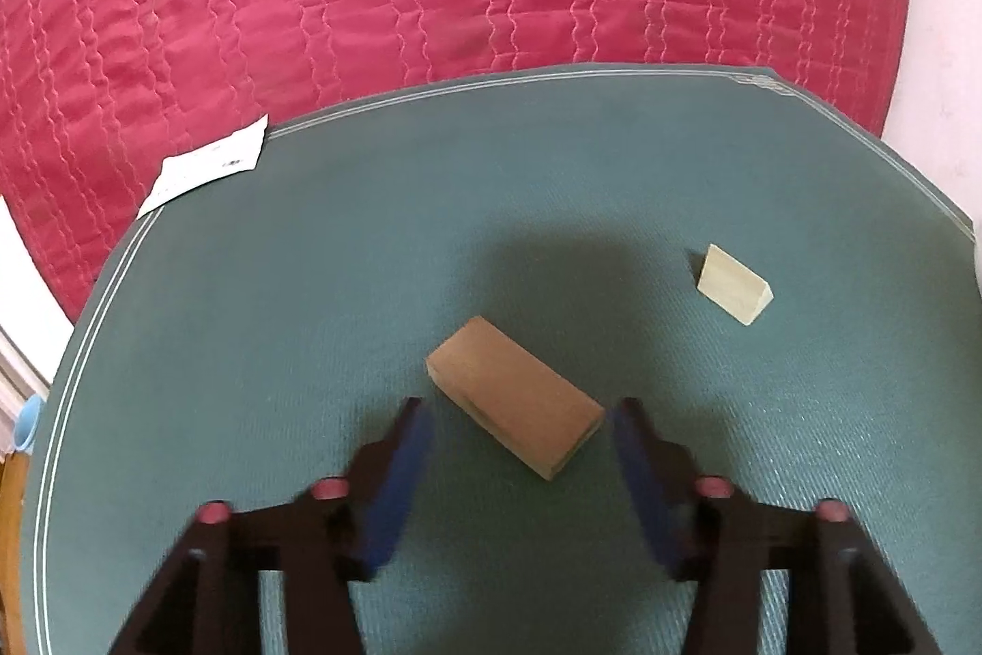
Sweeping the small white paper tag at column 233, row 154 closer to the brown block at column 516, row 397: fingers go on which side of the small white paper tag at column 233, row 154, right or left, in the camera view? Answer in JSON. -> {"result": "left"}
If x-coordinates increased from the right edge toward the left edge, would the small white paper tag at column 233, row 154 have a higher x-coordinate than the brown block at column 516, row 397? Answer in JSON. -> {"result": "yes"}
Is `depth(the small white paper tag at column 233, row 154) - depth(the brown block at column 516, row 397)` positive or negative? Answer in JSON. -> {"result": "positive"}
